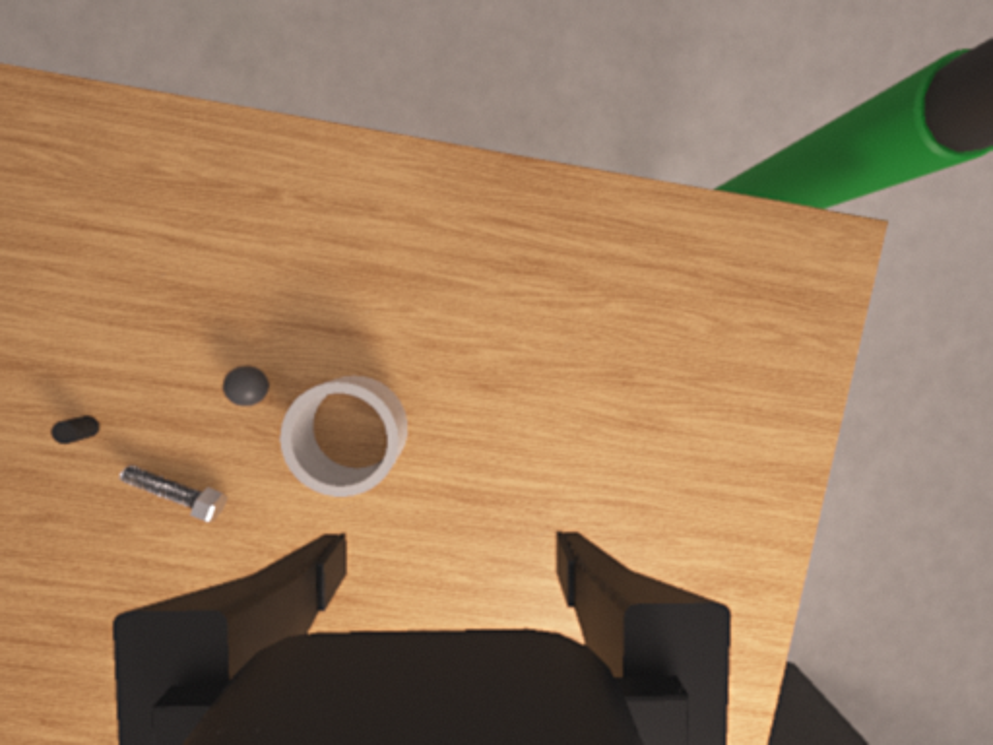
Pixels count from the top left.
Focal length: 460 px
Query: Distance from the jaw tips to the cap seen at (x=74, y=429) along the approach axis? Measure in millimetres. Digits only.
Result: 239
Query: What's the approach-axis offset to the ball seen at (x=245, y=385) from the fingertips? Measure in millimetres. Digits only.
Result: 230
Query: How much farther forward along the approach axis is the roll of tape seen at (x=317, y=462) than the fingertips? Measure in millimetres. Digits only.
Result: 244
Query: Determine whether the bolt seen at (x=177, y=491) is within 600 mm of the end-effector fingertips.
Result: Yes
Query: How much space is there between your fingertips and the spot at pixel (x=357, y=400)? Measure in millimetres. Digits only.
Result: 283
Query: Determine the displacement, expressed in the gripper frame, that brings the fingertips to the spot at pixel (x=734, y=324). Measure in millimetres.
Result: right: 237, up: 86 and forward: 263
Query: How far should the hand move laterally to line up with the roll of tape seen at (x=317, y=462)? Measure in millimetres.
Result: left: 131
